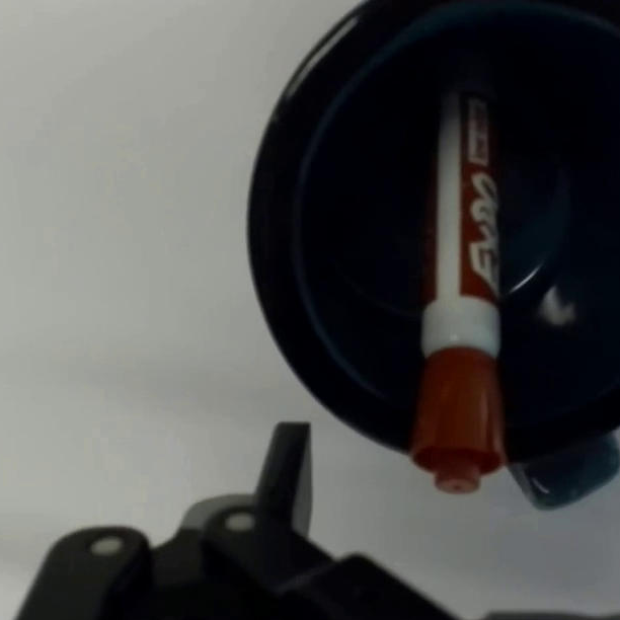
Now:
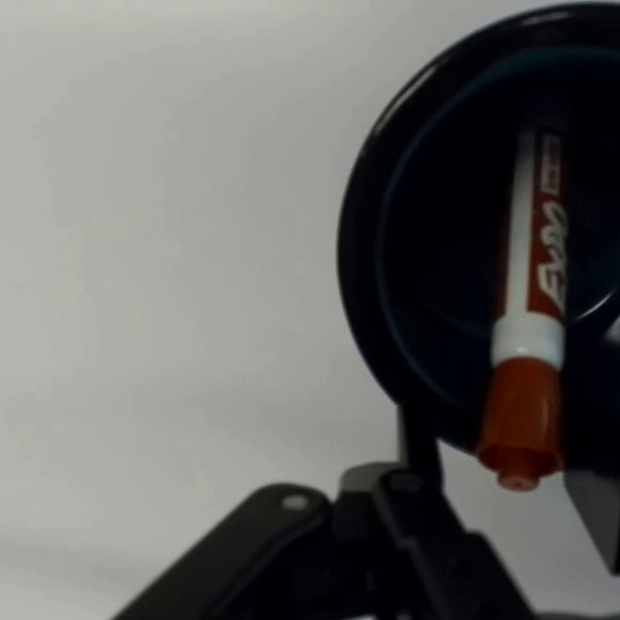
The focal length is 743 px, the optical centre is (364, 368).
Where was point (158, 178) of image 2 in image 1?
[40, 146]
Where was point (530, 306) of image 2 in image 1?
[462, 289]
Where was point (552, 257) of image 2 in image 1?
[484, 235]
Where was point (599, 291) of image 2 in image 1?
[526, 264]
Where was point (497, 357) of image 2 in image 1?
[429, 347]
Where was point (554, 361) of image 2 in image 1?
[490, 348]
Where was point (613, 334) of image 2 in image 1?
[543, 312]
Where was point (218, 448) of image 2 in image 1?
[124, 444]
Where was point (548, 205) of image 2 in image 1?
[477, 177]
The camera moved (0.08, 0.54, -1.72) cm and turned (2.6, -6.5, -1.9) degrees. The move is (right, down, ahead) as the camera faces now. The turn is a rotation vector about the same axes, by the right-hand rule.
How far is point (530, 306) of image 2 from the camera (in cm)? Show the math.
In image 1: (462, 289)
Lens distortion: small
With the camera's turn undone = (462, 289) rotated by (-2.6, 6.5, 1.9) degrees = (551, 326)
Disparity in x = 551 - 530 = 21 px
Pixels from centre = 551 - 364 = 187 px
Depth = (focal length · move right - pixels from centre · move ahead) / disparity = (743 · 0.08 - 187 · (-1.72)) / 21 = (59.44 - (-321.64)) / 21 = 381.08 / 21 = 18.1 cm
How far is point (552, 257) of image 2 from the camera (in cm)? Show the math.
In image 1: (484, 235)
Lens distortion: small
With the camera's turn undone = (484, 235) rotated by (-2.6, 6.5, 1.9) degrees = (575, 272)
Disparity in x = 575 - 552 = 23 px
Pixels from centre = 575 - 364 = 211 px
Depth = (focal length · move right - pixels from centre · move ahead) / disparity = (743 · 0.08 - 211 · (-1.72)) / 23 = (59.44 - (-362.92)) / 23 = 422.36 / 23 = 18.4 cm
